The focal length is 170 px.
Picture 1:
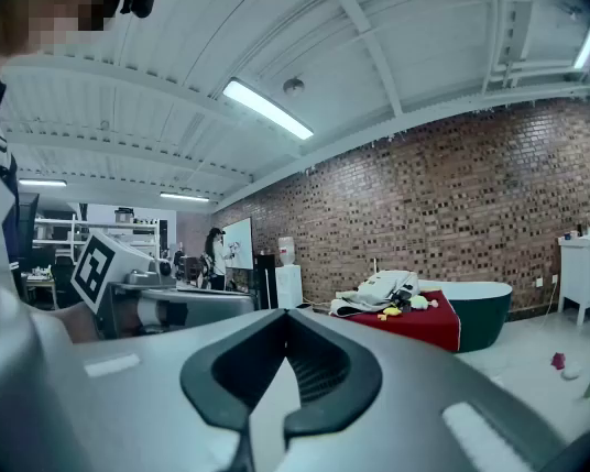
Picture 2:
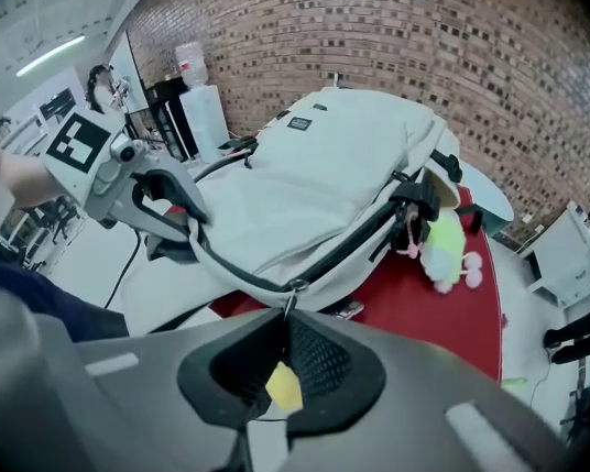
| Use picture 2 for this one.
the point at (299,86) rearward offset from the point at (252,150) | 2.4 ft |
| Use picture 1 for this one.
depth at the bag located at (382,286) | 3.0 ft |
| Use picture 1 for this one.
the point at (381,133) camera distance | 6.4 ft |
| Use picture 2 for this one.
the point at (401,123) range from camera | 0.7 ft |
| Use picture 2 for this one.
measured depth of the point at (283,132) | 1.0 ft |
